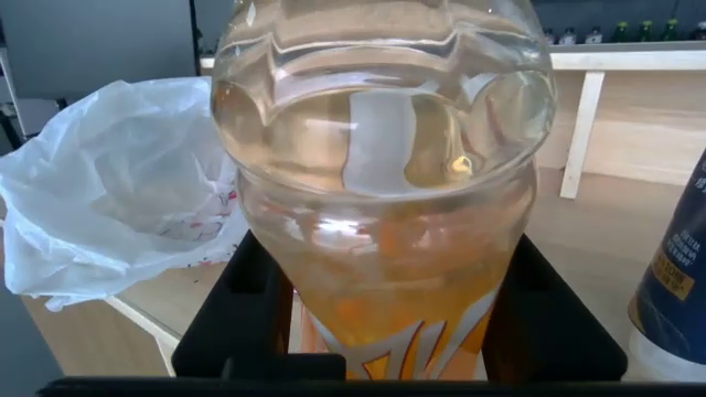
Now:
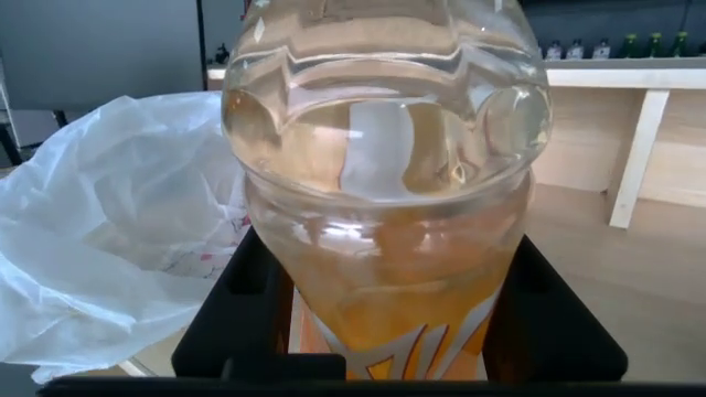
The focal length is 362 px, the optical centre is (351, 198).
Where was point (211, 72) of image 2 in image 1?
[203, 60]
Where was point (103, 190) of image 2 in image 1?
[102, 164]
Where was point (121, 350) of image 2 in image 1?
[118, 283]
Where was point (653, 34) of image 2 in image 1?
[644, 22]
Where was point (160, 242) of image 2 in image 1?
[155, 213]
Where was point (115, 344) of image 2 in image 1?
[113, 280]
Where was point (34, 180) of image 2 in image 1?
[42, 152]
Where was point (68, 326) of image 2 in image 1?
[74, 270]
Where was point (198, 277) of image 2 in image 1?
[187, 240]
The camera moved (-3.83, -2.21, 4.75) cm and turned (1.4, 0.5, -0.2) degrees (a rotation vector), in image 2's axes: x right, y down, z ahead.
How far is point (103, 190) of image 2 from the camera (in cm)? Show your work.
Same point in image 1: (102, 164)
Lens distortion: small
With the camera's turn undone = (102, 164) rotated by (-1.4, -0.5, 0.2) degrees = (98, 172)
Shift in y = 172 - 190 = -18 px
Pixels from centre = 172 - 198 = -26 px
Depth = (focal length * move down - pixels from centre * move ahead) / shift = (362 * (-2.21) - (-26) * 4.75) / (-18) = (-800.02 - (-123.5)) / (-18) = -676.52 / (-18) = 37.6 cm
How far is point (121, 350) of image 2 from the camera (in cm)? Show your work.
Same point in image 1: (118, 283)
Lens distortion: small
With the camera's turn undone = (118, 283) rotated by (-1.4, -0.5, 0.2) degrees = (112, 292)
Shift in y = 292 - 350 = -58 px
Pixels from centre = 292 - 198 = 94 px
Depth = (focal length * move down - pixels from centre * move ahead) / shift = (362 * (-2.21) - 94 * 4.75) / (-58) = (-800.02 - 446.5) / (-58) = -1246.52 / (-58) = 21.5 cm
